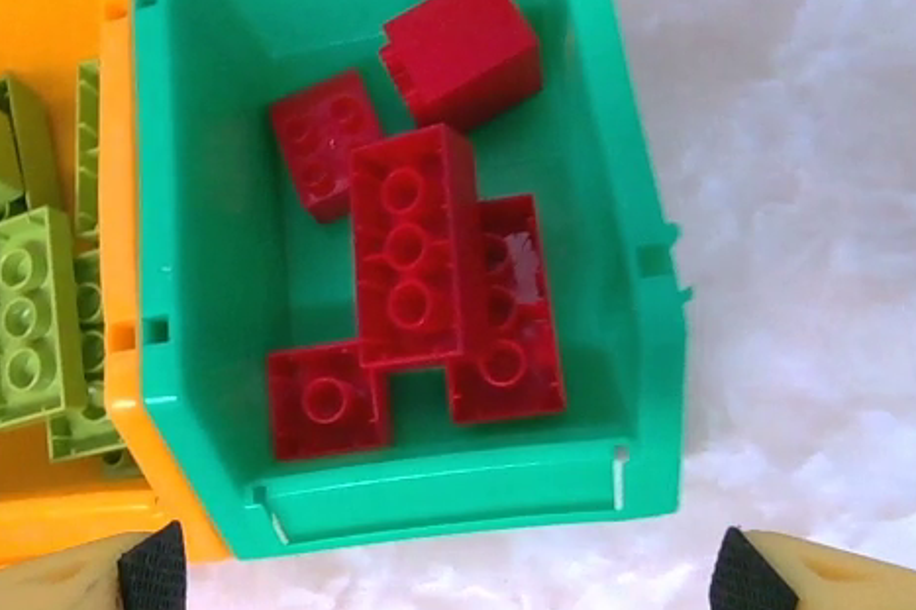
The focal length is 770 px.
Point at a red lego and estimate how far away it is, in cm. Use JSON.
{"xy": [461, 55], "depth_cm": 23.1}
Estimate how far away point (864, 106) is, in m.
0.242
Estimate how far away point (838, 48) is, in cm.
24.8
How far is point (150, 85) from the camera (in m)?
0.194
